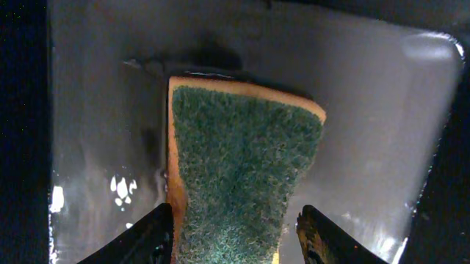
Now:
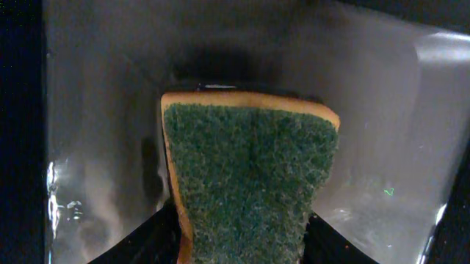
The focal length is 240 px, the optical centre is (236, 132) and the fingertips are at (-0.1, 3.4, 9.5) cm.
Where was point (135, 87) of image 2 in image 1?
[131, 81]
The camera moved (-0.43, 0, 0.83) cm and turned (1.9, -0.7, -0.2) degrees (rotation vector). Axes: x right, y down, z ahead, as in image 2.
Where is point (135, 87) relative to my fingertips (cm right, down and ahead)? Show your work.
Same point in image 1: (131, 81)
Lens distortion: small
Without the rotation = (131, 81) rotated by (-1.9, 0.7, 0.2) degrees = (135, 89)
Disparity in y = 89 - 87 = 2 px, too small to triangulate
Depth ≈ 8.7 cm
Right of the camera = (x - centre x) * depth / focal length = (135 - 236) * 8.7 / 240 = -3.7 cm
Down from the camera = (y - centre y) * depth / focal length = (87 - 132) * 8.7 / 240 = -1.6 cm
From the fingertips = (right, down, depth) - fingertips = (-3.7, -1.6, 8.7) - (-0.1, 3.4, 9.5) = (-3.6, -5.0, -0.8) cm
Is that point where the fingertips would close? no
